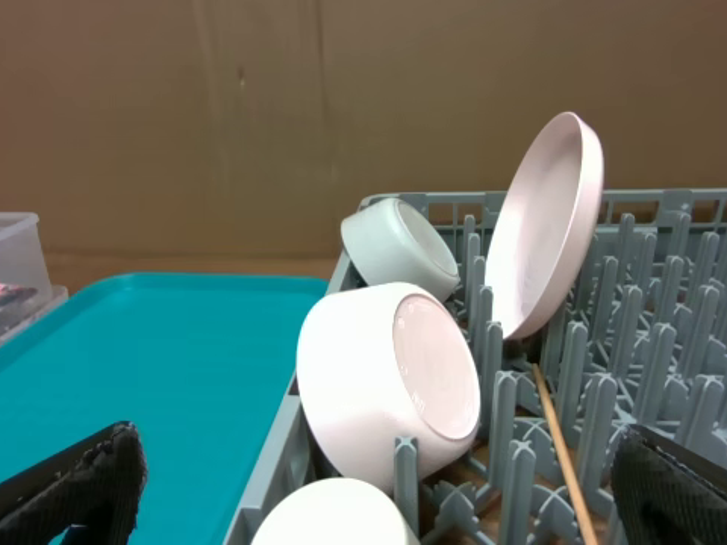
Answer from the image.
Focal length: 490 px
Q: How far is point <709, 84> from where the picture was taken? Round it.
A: about 50 cm
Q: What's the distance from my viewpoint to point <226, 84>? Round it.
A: about 59 cm
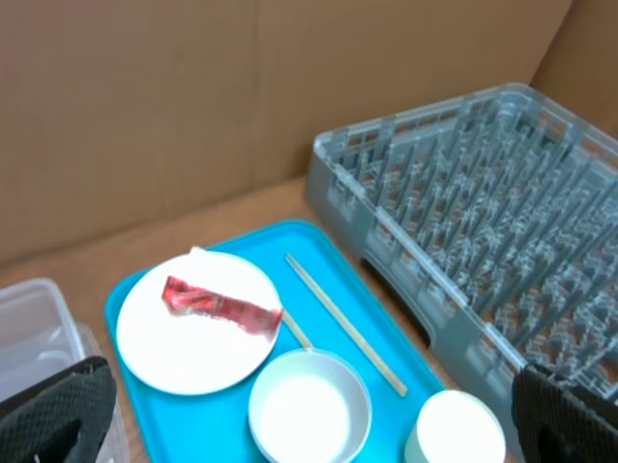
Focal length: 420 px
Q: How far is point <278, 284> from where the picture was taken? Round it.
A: about 56 cm
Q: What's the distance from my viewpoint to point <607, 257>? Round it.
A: about 64 cm
